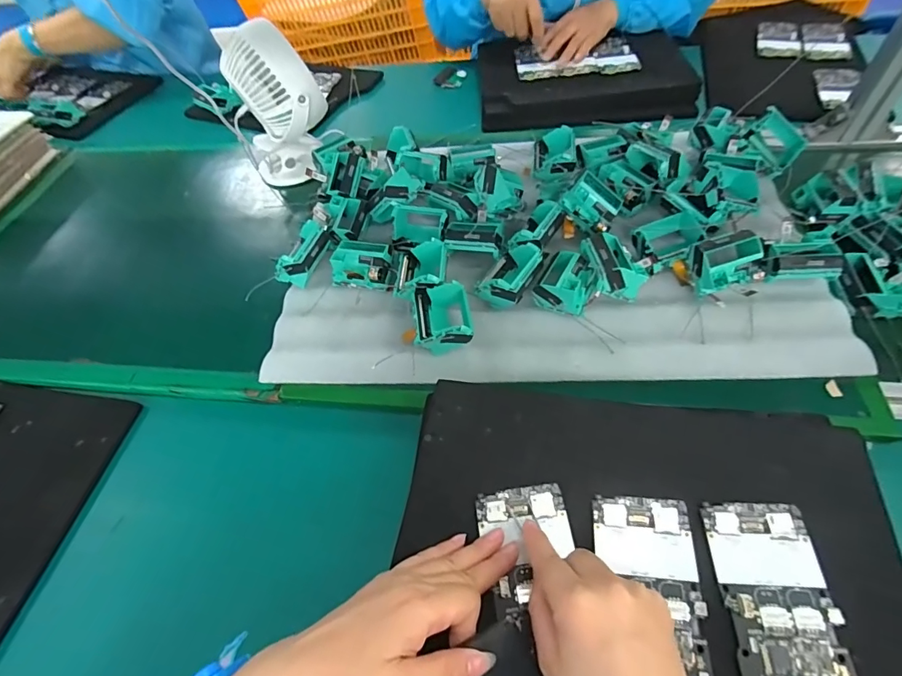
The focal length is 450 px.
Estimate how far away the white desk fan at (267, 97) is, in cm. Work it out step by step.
Opposite edges: (248, 20), (308, 181)
True size: about 24.8 cm
Size in pixels = sqrt((308 - 248)^2 + (181 - 20)^2) = 172 px
Distance from the camera = focal length * true size / size in pixels = 450 * 24.8 / 172 = 64.9 cm
